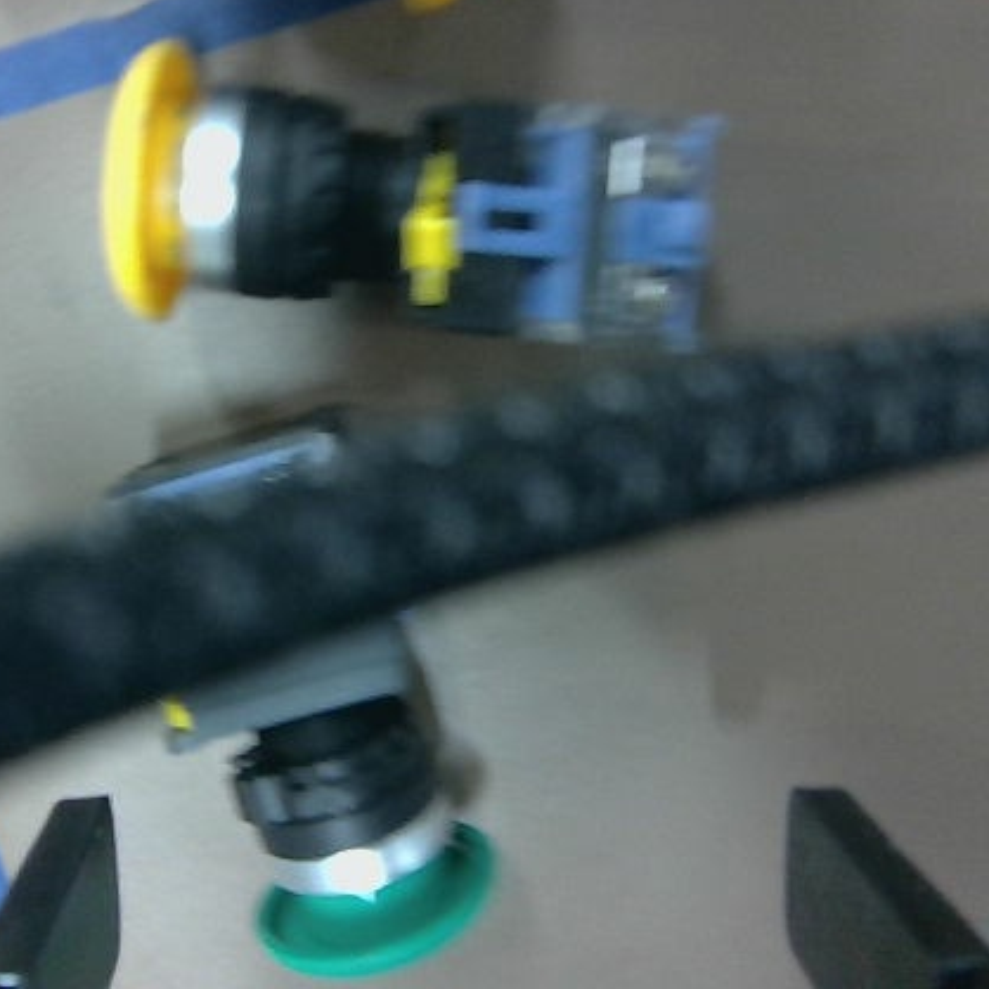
Give the horizontal offset in the image from the fingertips to the green button at (x=365, y=895). Measure in centimeters.
Left by 1.1 centimeters.
How far are the pincers' tips from the yellow button at (x=162, y=188)?
[A] 15.5 centimeters
[B] 6.2 centimeters
[C] 9.8 centimeters
[D] 3.9 centimeters
C
What forward advance puts the fingertips level with the green button at (x=365, y=895)? Measure in centimeters.
0.8 centimeters.
